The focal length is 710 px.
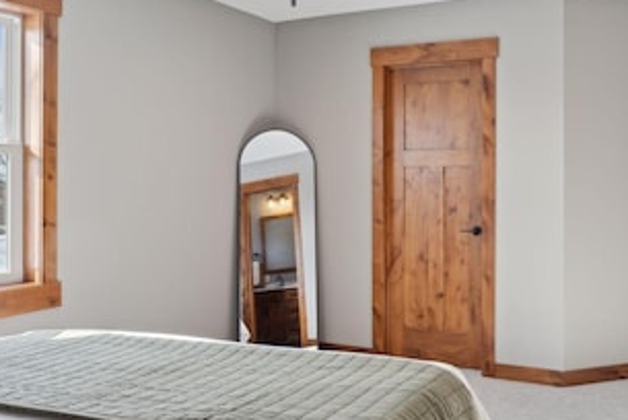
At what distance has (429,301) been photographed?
4.68 m

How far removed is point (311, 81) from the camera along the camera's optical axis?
504 cm

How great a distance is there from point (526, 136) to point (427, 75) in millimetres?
839

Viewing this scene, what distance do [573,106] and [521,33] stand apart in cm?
55

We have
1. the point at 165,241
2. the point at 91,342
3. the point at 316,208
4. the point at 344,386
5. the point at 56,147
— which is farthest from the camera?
the point at 316,208

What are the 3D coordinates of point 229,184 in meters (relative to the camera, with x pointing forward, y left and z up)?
(4.76, 0.53, 0.17)

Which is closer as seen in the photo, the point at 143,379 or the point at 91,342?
the point at 143,379

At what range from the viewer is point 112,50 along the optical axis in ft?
12.8

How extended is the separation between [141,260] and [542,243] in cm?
231

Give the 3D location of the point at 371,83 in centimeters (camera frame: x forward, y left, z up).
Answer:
(478, -40, 86)

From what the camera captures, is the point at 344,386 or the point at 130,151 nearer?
the point at 344,386

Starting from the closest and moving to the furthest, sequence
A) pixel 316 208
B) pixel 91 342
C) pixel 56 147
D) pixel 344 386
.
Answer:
pixel 344 386
pixel 91 342
pixel 56 147
pixel 316 208

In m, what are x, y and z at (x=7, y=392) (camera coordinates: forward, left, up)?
(1.88, 0.73, -0.44)

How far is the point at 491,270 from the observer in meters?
4.35

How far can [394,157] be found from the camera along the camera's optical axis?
4.80 metres

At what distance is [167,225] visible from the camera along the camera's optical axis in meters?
4.28

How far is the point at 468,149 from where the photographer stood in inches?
176

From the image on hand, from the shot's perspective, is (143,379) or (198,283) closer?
(143,379)

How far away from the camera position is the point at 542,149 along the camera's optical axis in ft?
13.5

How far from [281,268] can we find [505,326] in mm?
1557

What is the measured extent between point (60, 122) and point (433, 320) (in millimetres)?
2533

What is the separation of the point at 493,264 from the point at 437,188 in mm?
634

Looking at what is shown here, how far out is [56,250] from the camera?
364 centimetres
